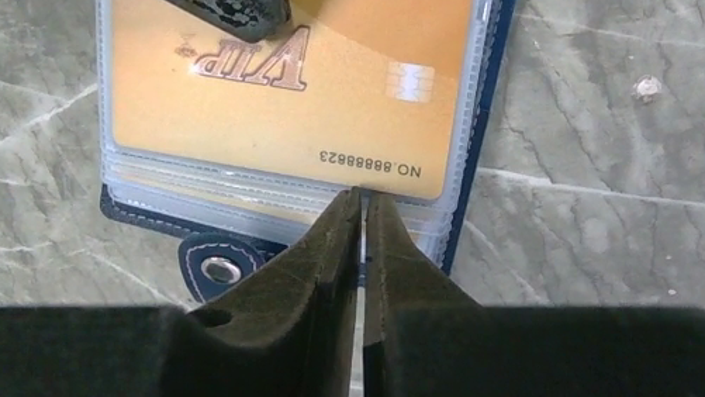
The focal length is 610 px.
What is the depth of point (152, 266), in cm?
19.0
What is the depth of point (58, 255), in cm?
19.6
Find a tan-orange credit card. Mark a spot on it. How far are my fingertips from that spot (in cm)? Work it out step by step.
Where the fingertips would meet: at (361, 205), depth ≈ 14.9 cm
Tan-orange credit card: at (322, 103), depth ≈ 14.4 cm
Ahead = object depth - fingertip depth = 14.4 - 14.9 = -0.5 cm
Right of the fingertips ≈ -0.9 cm
Down from the fingertips ≈ -2.4 cm
Total distance = sqrt(ahead^2 + right^2 + down^2) = sqrt((-0.5)^2 + (-0.9)^2 + (-2.4)^2) = 2.6 cm
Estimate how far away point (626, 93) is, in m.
0.15
